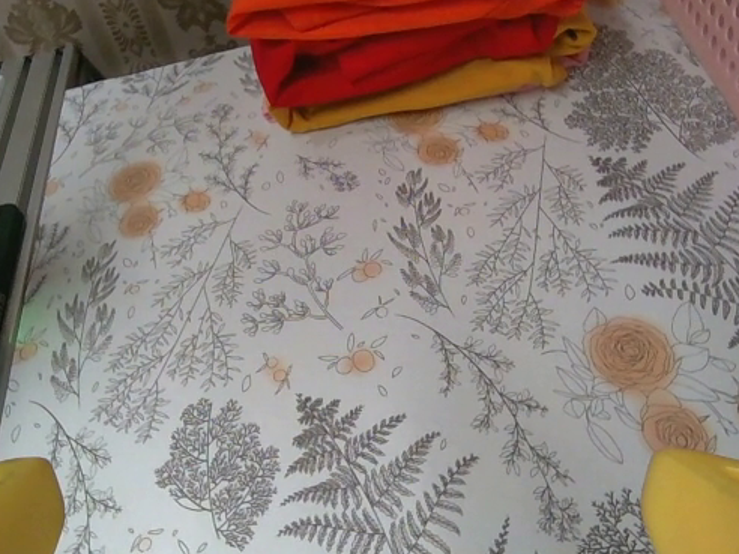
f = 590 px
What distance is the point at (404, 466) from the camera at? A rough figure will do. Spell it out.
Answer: twenty-seven centimetres
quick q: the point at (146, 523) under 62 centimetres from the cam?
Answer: yes
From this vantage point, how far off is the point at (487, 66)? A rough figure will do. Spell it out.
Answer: thirty-nine centimetres
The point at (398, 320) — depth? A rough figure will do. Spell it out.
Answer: thirty-one centimetres
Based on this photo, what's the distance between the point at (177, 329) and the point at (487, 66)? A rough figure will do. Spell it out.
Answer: twenty-six centimetres
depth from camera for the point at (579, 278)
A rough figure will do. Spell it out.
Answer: thirty-two centimetres
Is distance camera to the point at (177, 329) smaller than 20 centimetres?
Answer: no
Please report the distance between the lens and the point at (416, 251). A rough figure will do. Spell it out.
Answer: thirty-four centimetres
